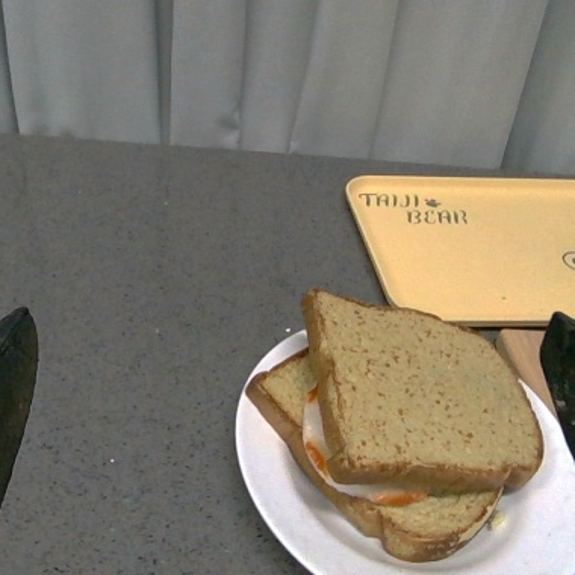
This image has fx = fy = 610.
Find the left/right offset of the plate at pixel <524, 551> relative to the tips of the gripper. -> 14.6 centimeters to the right to line up with the plate at pixel <524, 551>.
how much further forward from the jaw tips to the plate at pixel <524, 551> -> Estimated 10.7 centimeters.
